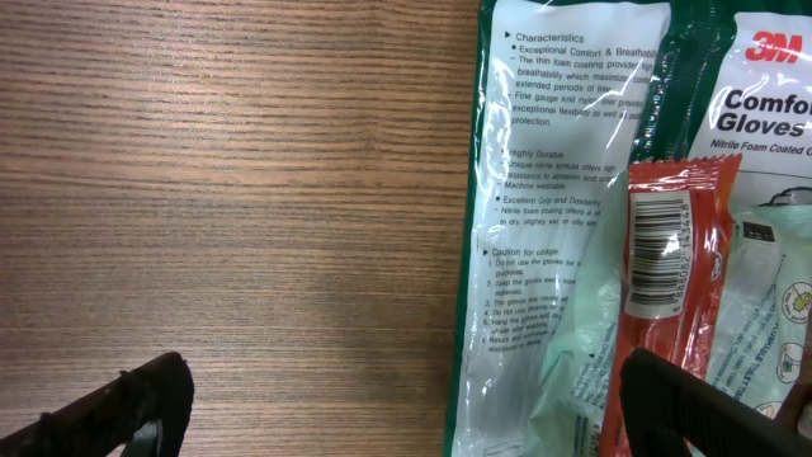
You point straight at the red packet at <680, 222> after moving 68 mm right and 30 mm up.
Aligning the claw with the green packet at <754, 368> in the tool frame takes 108 mm right and 22 mm down.
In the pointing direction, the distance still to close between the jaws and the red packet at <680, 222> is 20 mm.
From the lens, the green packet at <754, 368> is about 126 mm away.
